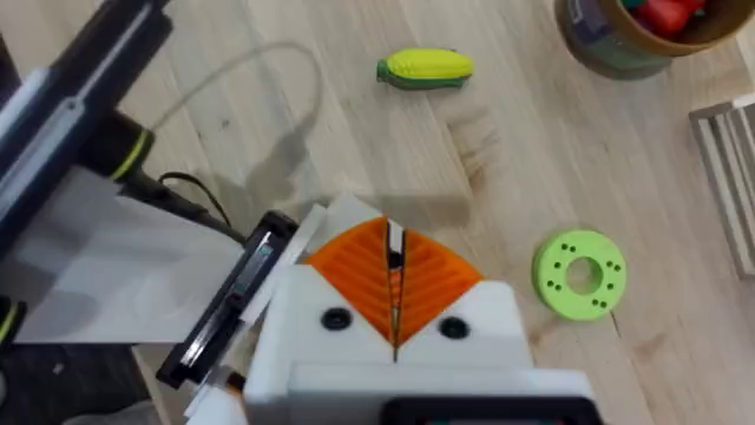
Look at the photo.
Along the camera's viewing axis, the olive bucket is 36.4 cm out.
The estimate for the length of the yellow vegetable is 9.2 cm.
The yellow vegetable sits 39.2 cm from the camera.
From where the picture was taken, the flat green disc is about 43.5 cm away.
